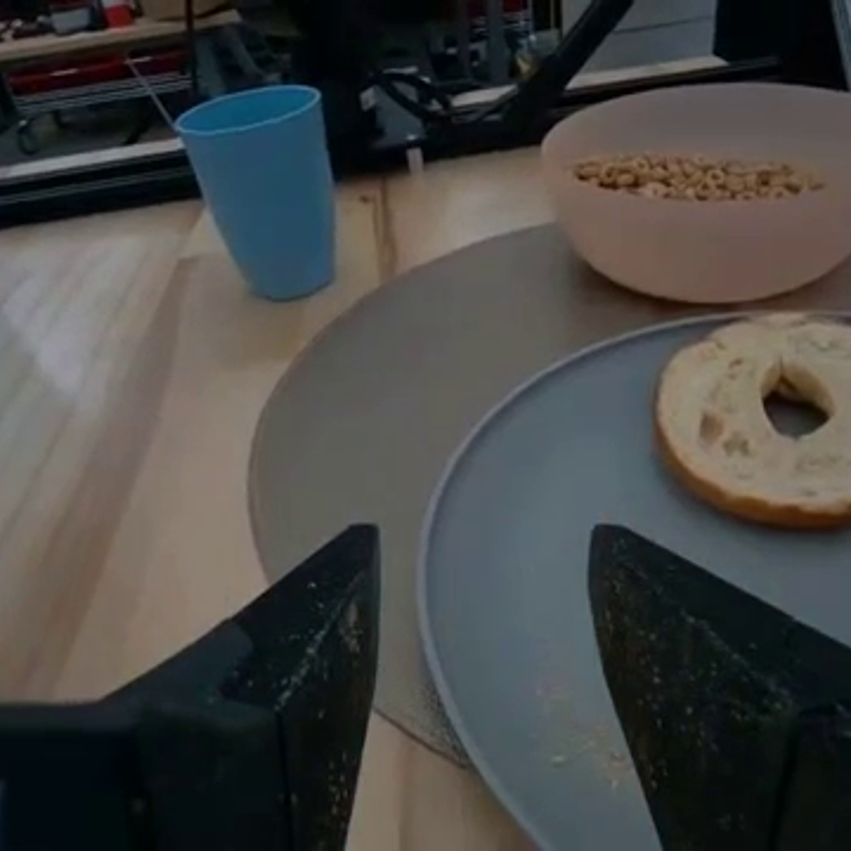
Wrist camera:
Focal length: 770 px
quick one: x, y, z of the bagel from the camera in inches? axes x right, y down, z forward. [5.0, 0.6, 9.9]
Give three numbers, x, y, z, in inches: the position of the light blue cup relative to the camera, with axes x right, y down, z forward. [-3.4, -5.8, 14.9]
